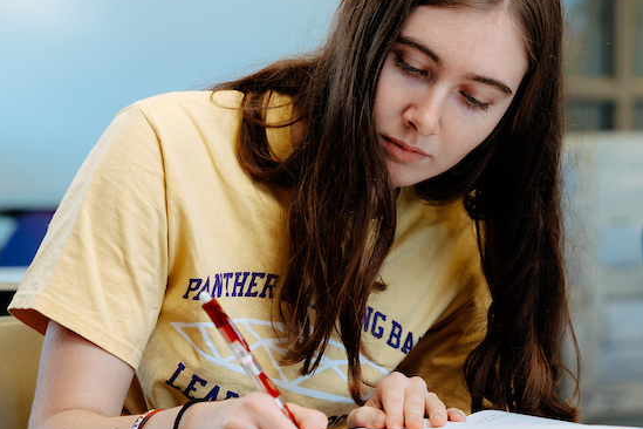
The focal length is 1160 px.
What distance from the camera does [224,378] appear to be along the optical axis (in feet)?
4.08

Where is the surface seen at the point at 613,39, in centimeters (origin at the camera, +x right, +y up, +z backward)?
(118, 71, -462)

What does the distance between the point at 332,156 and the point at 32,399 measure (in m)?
0.44

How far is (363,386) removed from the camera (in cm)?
130

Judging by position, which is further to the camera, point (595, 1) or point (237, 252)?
point (595, 1)

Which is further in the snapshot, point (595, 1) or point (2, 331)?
point (595, 1)

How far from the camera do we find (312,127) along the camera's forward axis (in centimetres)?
133

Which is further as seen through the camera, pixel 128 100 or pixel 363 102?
pixel 128 100

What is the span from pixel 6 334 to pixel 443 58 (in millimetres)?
580

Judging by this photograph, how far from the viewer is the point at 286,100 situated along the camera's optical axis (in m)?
1.39

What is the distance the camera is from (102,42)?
12.9ft

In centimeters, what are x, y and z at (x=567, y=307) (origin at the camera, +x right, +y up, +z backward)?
(31, -12, -144)

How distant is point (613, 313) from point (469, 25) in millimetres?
3274

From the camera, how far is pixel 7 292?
1582mm

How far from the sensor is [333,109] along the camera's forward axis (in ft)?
4.27

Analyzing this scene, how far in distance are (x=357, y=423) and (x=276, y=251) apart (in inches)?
10.0

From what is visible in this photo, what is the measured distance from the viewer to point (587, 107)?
467 centimetres

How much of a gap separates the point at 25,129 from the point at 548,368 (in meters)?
2.85

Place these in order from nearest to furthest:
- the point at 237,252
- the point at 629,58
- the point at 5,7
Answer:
the point at 237,252, the point at 5,7, the point at 629,58

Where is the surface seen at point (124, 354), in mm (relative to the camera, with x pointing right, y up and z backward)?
(-195, -139, -1156)

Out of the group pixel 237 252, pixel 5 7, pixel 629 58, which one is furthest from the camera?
pixel 629 58

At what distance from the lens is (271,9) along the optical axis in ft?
13.2

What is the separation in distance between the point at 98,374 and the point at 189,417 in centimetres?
19
